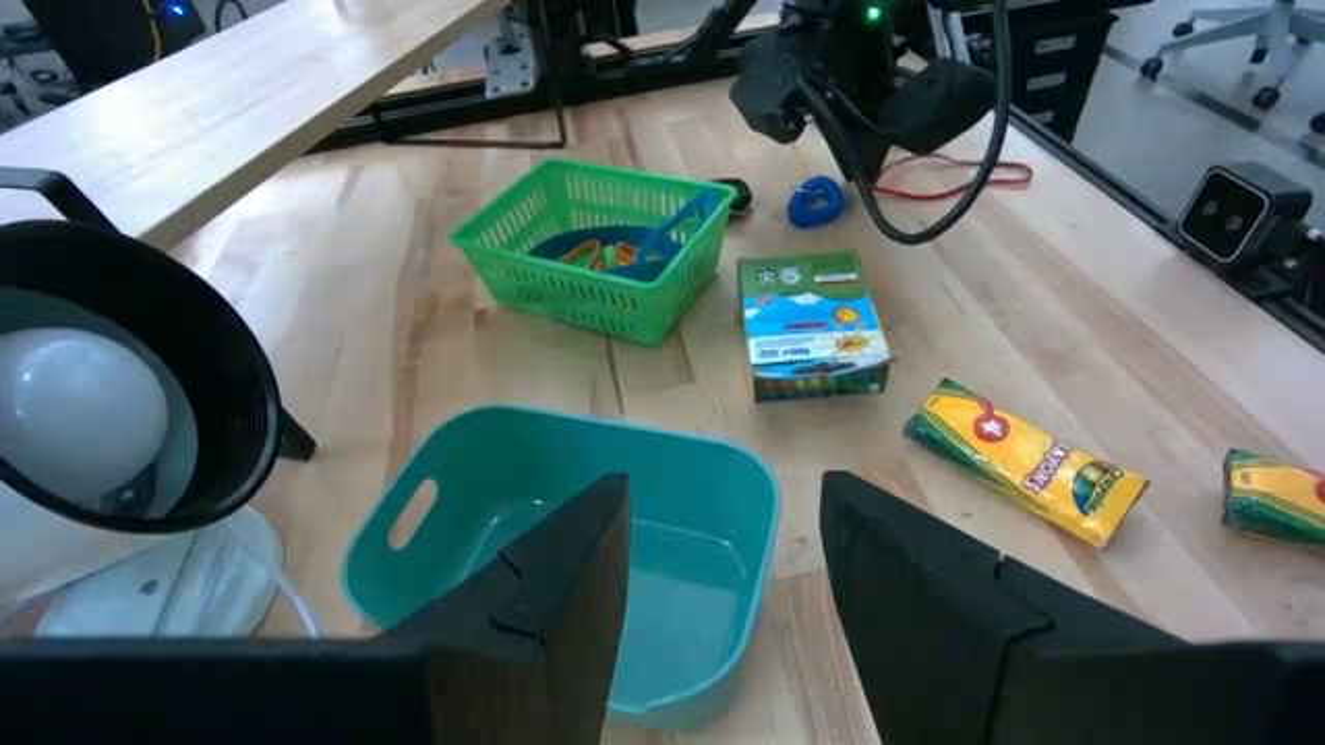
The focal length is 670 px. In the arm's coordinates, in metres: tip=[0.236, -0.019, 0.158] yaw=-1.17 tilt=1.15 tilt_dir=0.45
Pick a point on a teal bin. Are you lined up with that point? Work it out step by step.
Teal bin: pixel (508, 458)
Spot straight below the gripper: below the image
Offset right in the image ≈ -0.101 m
Offset up in the image ≈ 0.131 m
Image right, in the arm's axes = (cos(yaw), sin(yaw)) = (cos(-1.17), sin(-1.17)) = (0.390, -0.921)
Image up, in the arm's axes = (-sin(yaw), cos(yaw)) = (0.921, 0.390)
Move = offset right * image right + offset up * image up = -0.101 * (0.390, -0.921) + 0.131 * (0.921, 0.390) = (0.081, 0.144) m
New position = tip + move = (0.236, -0.019) + (0.081, 0.144) = (0.317, 0.125) m
Distance to move = sqrt(0.081^2 + 0.144^2) = 0.165 m
Lined up (within 0.02 m)? 0.165 >= 0.02, so no
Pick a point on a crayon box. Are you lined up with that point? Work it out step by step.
Crayon box: pixel (816, 344)
Spot straight below the gripper: below the image
Offset right in the image ≈ 0.050 m
Offset up in the image ≈ 0.200 m
Image right, in the arm's axes = (cos(yaw), sin(yaw)) = (cos(-1.17), sin(-1.17)) = (0.390, -0.921)
Image up, in the arm's axes = (-sin(yaw), cos(yaw)) = (0.921, 0.390)
Move = offset right * image right + offset up * image up = 0.050 * (0.390, -0.921) + 0.200 * (0.921, 0.390) = (0.204, 0.032) m
New position = tip + move = (0.236, -0.019) + (0.204, 0.032) = (0.440, 0.013) m
Distance to move = sqrt(0.204^2 + 0.032^2) = 0.206 m
Lined up (within 0.02 m)? 0.206 >= 0.02, so no
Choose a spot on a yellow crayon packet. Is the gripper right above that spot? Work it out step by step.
Yellow crayon packet: pixel (1083, 493)
Spot straight below the gripper: below the image
Offset right in the image ≈ 0.146 m
Offset up in the image ≈ 0.102 m
Image right, in the arm's axes = (cos(yaw), sin(yaw)) = (cos(-1.17), sin(-1.17)) = (0.390, -0.921)
Image up, in the arm's axes = (-sin(yaw), cos(yaw)) = (0.921, 0.390)
Move = offset right * image right + offset up * image up = 0.146 * (0.390, -0.921) + 0.102 * (0.921, 0.390) = (0.151, -0.095) m
New position = tip + move = (0.236, -0.019) + (0.151, -0.095) = (0.387, -0.114) m
Distance to move = sqrt(0.151^2 + (-0.095)^2) = 0.178 m
Lined up (within 0.02 m)? 0.178 >= 0.02, so no
